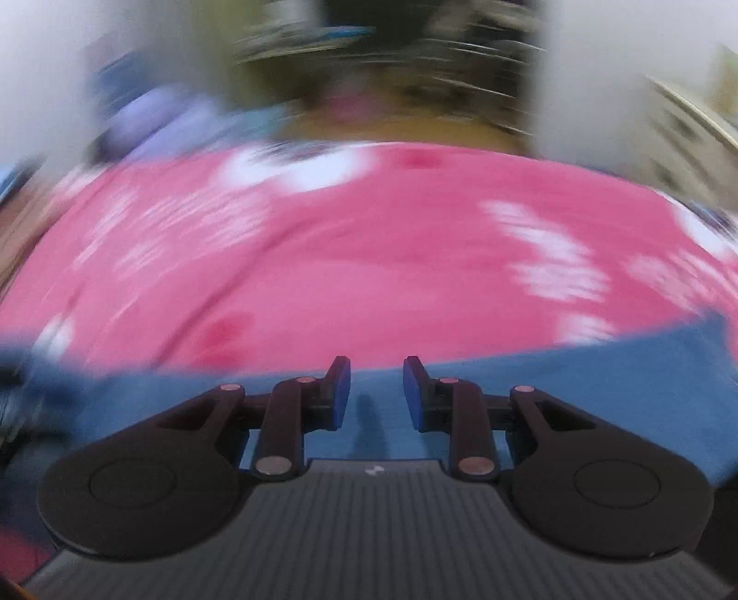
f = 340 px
Q: what depth is the blanket near (369, 254) at
I need it in millimeters.
A: I'd say 307 mm.
Q: Point (195, 233) farther than the blue garment near (554, 369) by in millimeters?
A: 140 mm farther.
